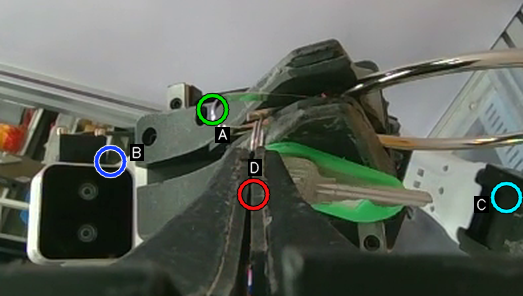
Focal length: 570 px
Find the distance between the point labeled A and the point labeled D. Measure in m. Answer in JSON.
{"answer_m": 0.095}
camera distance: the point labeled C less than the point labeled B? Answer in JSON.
{"answer": false}
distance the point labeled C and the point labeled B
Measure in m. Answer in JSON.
{"answer_m": 0.273}
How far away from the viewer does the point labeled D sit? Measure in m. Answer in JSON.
{"answer_m": 0.108}
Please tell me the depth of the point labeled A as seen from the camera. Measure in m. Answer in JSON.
{"answer_m": 0.199}
